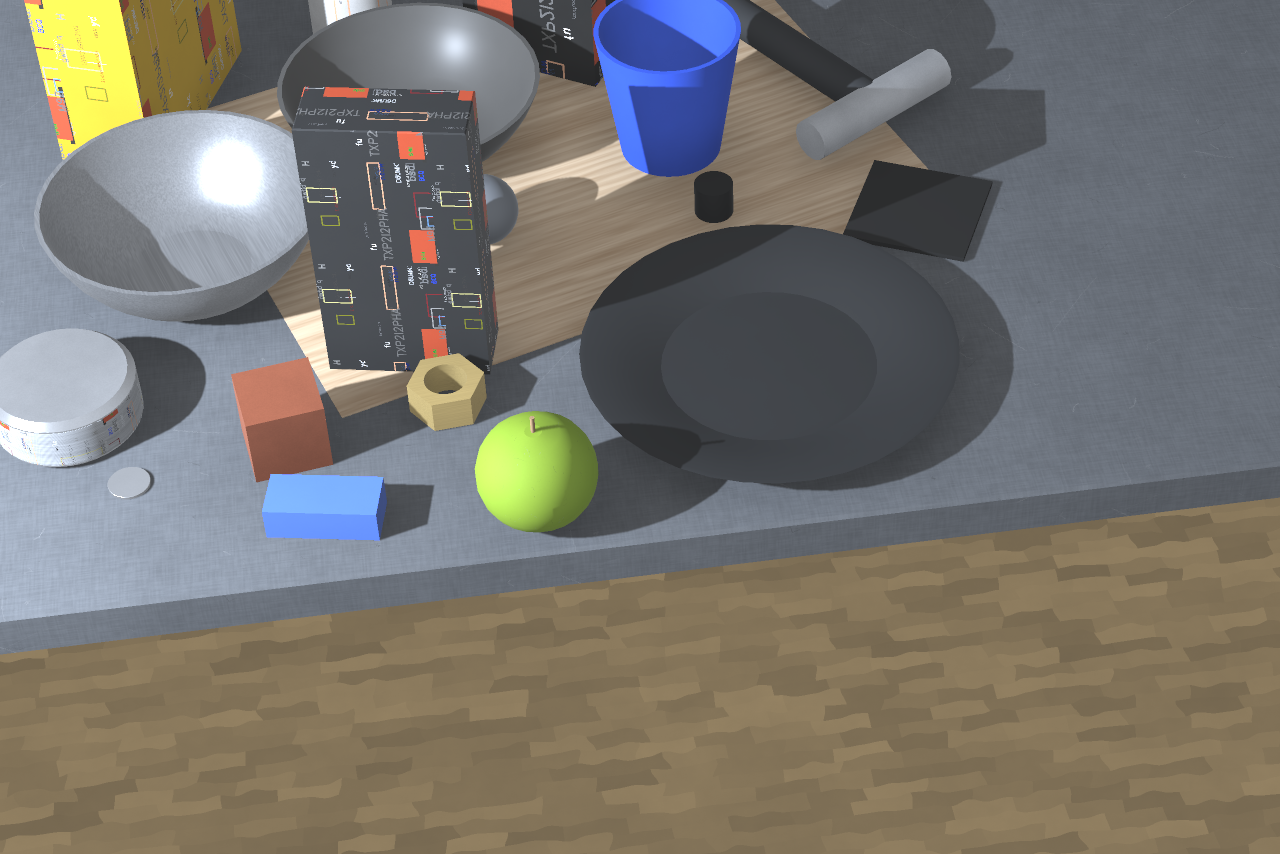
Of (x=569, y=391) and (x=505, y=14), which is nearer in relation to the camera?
(x=569, y=391)

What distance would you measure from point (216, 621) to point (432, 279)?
0.224 m

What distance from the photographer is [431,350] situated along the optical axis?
1515mm

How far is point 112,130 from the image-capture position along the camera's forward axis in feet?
5.273

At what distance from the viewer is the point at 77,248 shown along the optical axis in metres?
1.580

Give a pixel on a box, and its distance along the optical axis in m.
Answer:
[397, 225], 1.451 m

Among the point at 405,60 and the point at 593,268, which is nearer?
the point at 593,268

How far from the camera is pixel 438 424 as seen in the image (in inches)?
58.70

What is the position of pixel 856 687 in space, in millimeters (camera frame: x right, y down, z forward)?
(191, 230, 2332)

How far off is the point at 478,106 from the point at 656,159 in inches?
5.23

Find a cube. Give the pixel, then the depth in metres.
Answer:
[282,419], 1.445 metres

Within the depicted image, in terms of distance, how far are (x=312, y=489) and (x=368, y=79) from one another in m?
0.371

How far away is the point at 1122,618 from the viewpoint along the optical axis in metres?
2.378

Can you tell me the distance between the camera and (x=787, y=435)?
1.476 metres

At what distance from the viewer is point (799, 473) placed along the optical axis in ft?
4.718

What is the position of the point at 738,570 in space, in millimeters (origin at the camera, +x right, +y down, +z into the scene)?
(91, 132, 2436)

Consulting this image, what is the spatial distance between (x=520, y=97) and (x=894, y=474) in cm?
37.8

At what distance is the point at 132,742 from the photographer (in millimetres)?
2316
